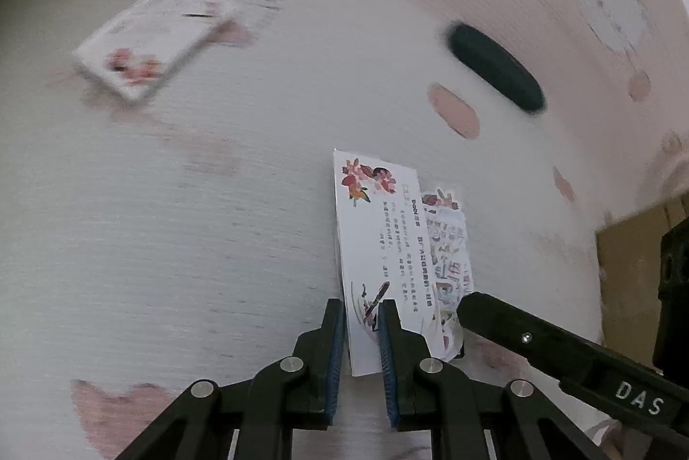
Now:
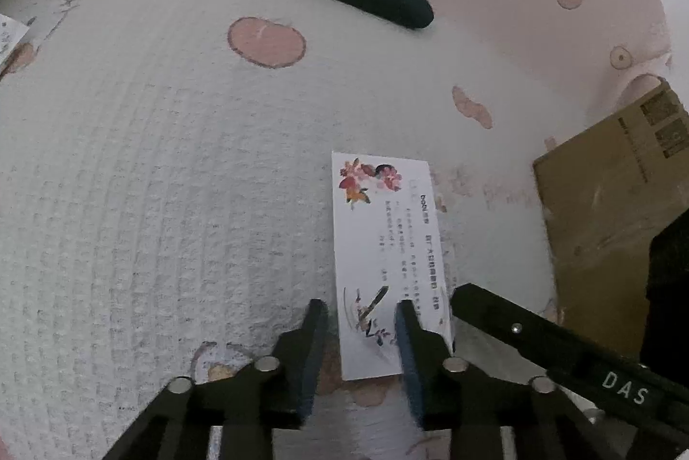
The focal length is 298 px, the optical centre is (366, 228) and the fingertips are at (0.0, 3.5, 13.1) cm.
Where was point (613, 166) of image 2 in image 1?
[654, 239]
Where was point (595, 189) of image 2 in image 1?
[640, 257]
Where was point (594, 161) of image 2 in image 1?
[642, 236]
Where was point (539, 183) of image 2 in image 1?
[599, 249]
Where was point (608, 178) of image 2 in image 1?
[649, 249]
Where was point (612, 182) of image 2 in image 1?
[652, 252]
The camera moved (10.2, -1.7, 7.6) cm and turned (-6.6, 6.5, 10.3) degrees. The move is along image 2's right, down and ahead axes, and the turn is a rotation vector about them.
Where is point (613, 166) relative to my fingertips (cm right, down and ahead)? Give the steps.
Match in image 1: (654, 239)
Lens distortion: too large to triangulate
Depth by eye ≈ 20.5 cm
Right of the camera ≈ 23.4 cm
Down from the camera ≈ -5.9 cm
From the fingertips = (right, down, depth) − fingertips = (23.4, -5.9, 20.5) − (0.0, 3.5, 13.1) = (23.4, -9.4, 7.4) cm
Between the fingers? no
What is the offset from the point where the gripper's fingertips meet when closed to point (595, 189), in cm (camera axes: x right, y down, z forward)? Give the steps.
Match in image 1: (640, 257)
Lens distortion: too large to triangulate
Depth by eye ≈ 22.3 cm
Right of the camera ≈ 22.2 cm
Down from the camera ≈ -3.8 cm
From the fingertips = (right, down, depth) − fingertips = (22.2, -3.8, 22.3) − (0.0, 3.5, 13.1) = (22.2, -7.3, 9.2) cm
Between the fingers? no
